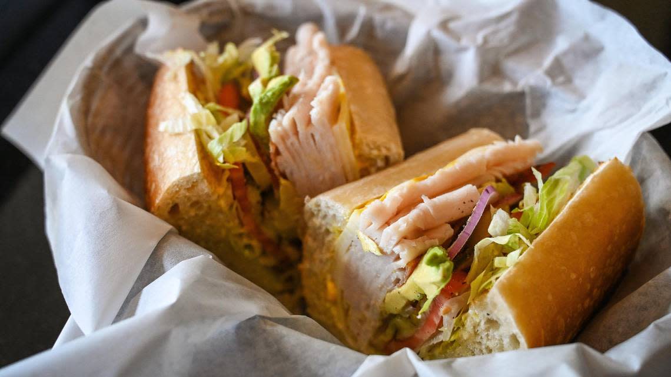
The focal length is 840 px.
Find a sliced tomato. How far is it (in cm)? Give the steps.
Location: (248, 213)
Edge pixels: (229, 169), (281, 262)
Size in pixels = √((281 - 229)² + (262 - 169)²) = 107 px
Physical size ≈ 4.6 cm
Depth = focal length × physical size / size in pixels = 840 × 4.6 / 107 = 36.1 cm
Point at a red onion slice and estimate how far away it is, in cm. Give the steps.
Location: (471, 222)
Edge pixels: (450, 259), (492, 186)
Size in pixels = √((492 - 450)² + (259 - 186)²) = 84 px
Physical size ≈ 3.1 cm
Depth = focal length × physical size / size in pixels = 840 × 3.1 / 84 = 31.0 cm
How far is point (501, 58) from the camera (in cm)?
40.1
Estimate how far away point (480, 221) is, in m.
0.322
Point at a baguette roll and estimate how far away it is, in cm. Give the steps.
Location: (464, 302)
Edge pixels: (303, 273), (641, 230)
Size in pixels = √((641 - 303)² + (273 - 230)²) = 341 px
Physical size ≈ 12.7 cm
Depth = focal length × physical size / size in pixels = 840 × 12.7 / 341 = 31.3 cm
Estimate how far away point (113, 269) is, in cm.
30.5
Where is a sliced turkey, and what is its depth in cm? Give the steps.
Location: (312, 120)
Edge pixels: (308, 23), (316, 194)
Size in pixels = √((316 - 308)² + (194 - 23)²) = 171 px
Physical size ≈ 7.2 cm
Depth = focal length × physical size / size in pixels = 840 × 7.2 / 171 = 35.4 cm
